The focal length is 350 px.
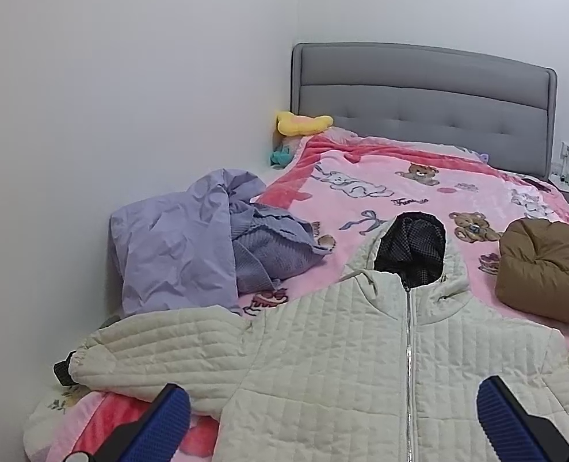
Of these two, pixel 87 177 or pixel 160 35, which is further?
pixel 160 35

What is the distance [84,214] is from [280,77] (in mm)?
1424

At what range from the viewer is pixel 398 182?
1.366 meters

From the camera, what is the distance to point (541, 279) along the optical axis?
58.2cm

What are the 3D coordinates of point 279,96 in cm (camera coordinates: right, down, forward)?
(-4.7, -74.7, 186.2)

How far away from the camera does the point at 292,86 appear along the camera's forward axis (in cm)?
203.2

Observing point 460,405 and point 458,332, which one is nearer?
point 460,405

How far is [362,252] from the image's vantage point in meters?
0.743

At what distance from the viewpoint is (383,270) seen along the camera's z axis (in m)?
0.726

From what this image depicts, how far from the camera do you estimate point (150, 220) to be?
0.755 meters

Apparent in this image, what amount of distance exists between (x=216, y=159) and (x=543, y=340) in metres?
1.168

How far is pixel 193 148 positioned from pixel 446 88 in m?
1.419

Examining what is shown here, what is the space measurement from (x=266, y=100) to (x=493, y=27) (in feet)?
4.568

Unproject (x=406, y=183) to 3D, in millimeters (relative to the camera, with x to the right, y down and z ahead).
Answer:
(483, -201, 1360)

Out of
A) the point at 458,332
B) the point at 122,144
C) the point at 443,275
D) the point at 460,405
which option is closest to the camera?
the point at 460,405

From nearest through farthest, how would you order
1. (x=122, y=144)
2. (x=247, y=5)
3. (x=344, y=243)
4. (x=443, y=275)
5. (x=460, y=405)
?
(x=460, y=405) < (x=443, y=275) < (x=122, y=144) < (x=344, y=243) < (x=247, y=5)

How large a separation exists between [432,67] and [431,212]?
111.6cm

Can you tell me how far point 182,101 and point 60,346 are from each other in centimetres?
75.2

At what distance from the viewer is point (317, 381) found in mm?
476

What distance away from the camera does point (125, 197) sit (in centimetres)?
83.1

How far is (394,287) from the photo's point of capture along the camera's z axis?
61.1cm

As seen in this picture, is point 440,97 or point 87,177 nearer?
point 87,177

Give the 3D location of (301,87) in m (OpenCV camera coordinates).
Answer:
(0.075, -0.873, 2.016)
